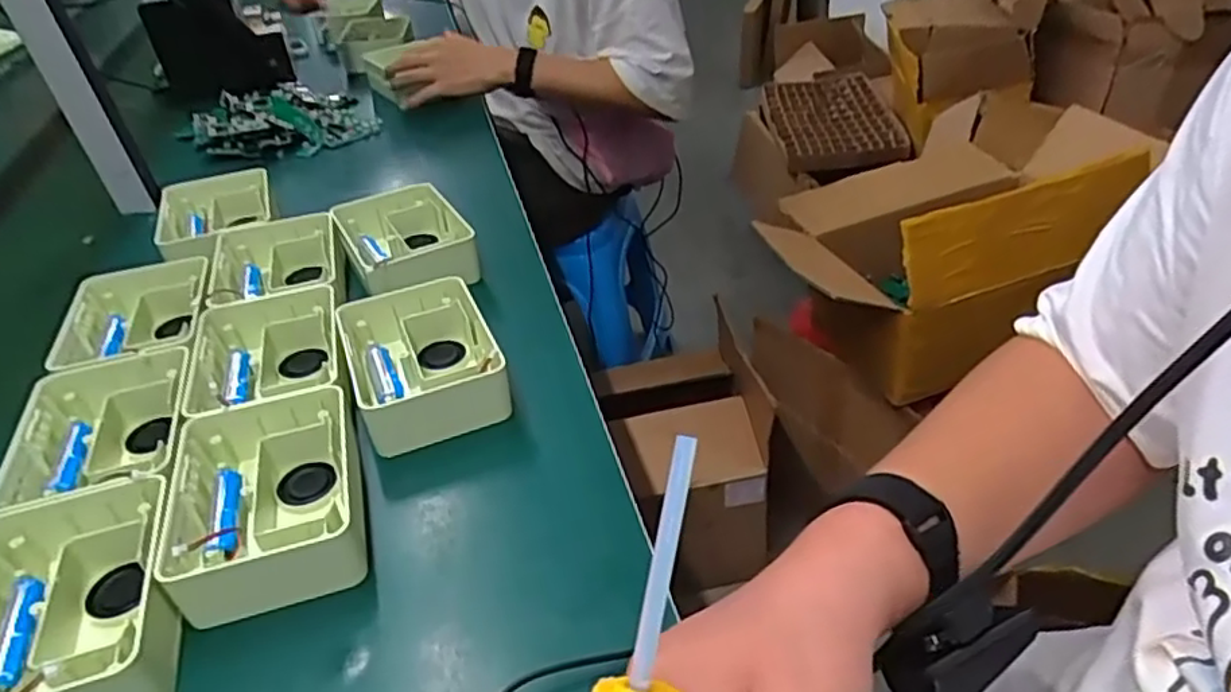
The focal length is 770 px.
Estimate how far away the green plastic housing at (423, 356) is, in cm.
59.7
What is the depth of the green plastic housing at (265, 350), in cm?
60.0
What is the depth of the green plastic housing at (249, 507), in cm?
49.1
